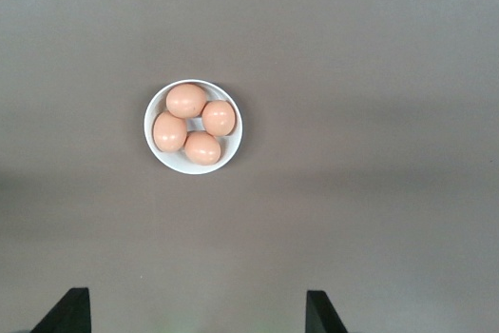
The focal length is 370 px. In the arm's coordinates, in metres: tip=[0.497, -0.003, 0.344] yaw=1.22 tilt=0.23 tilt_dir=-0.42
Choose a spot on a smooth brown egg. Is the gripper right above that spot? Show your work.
Smooth brown egg: pixel (202, 148)
Going straight down, the gripper lands at: (218, 127)
Gap right in the picture ≈ -0.019 m
Gap up in the picture ≈ -0.026 m
Picture right, in the arm's axes = (cos(yaw), sin(yaw)) = (cos(1.22), sin(1.22)) = (0.344, 0.939)
Picture up, in the arm's axes = (-sin(yaw), cos(yaw)) = (-0.939, 0.344)
Move = gap right × picture right + gap up × picture up = -0.019 × (0.344, 0.939) + (-0.026) × (-0.939, 0.344) = (0.018, -0.027) m
Goal = tip + move = (0.497, -0.003) + (0.018, -0.027) = (0.515, -0.030) m
Length of the move = √(0.018² + (-0.027)²) = 0.032 m
Lined up (within 0.02 m)? 0.032 ≥ 0.02, so no
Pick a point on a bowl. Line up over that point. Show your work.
Bowl: pixel (178, 162)
Going straight down, the gripper lands at: (218, 127)
Gap right in the picture ≈ -0.052 m
Gap up in the picture ≈ -0.047 m
Picture right, in the arm's axes = (cos(yaw), sin(yaw)) = (cos(1.22), sin(1.22)) = (0.344, 0.939)
Picture up, in the arm's axes = (-sin(yaw), cos(yaw)) = (-0.939, 0.344)
Move = gap right × picture right + gap up × picture up = -0.052 × (0.344, 0.939) + (-0.047) × (-0.939, 0.344) = (0.026, -0.065) m
Goal = tip + move = (0.497, -0.003) + (0.026, -0.065) = (0.523, -0.068) m
Length of the move = √(0.026² + (-0.065)²) = 0.070 m
Lined up before moving (within 0.02 m)? 0.070 ≥ 0.02, so no
